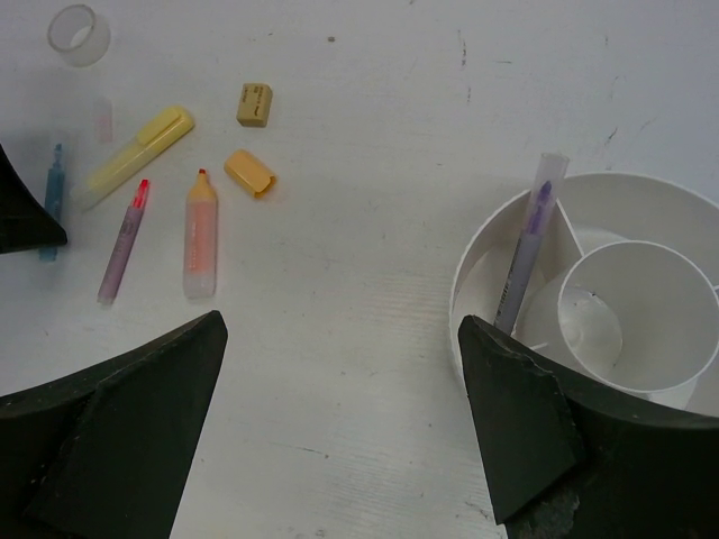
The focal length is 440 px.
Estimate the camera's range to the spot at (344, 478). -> 11.5 in
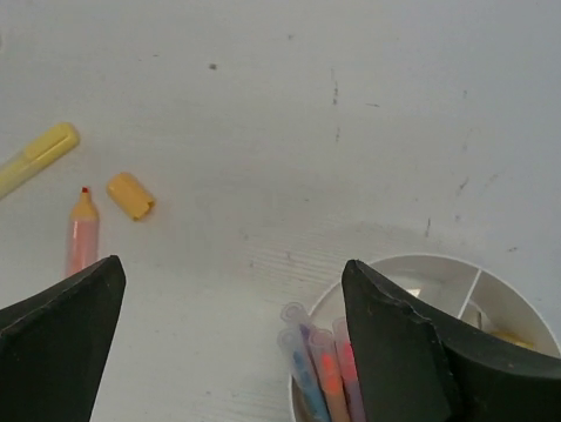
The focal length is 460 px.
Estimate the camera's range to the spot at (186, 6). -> 16.8 in
